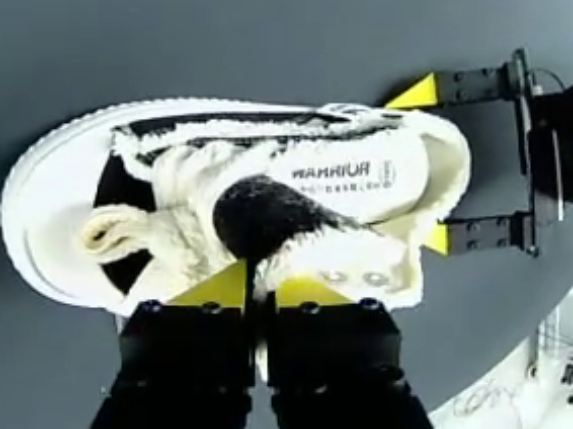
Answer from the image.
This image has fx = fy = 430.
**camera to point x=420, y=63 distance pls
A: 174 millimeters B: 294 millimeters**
B

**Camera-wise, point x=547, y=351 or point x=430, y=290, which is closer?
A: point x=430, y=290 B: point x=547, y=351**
A

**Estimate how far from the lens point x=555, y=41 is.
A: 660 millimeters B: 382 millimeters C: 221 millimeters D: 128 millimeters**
B

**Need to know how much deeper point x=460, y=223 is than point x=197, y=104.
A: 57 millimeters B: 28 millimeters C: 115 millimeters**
A

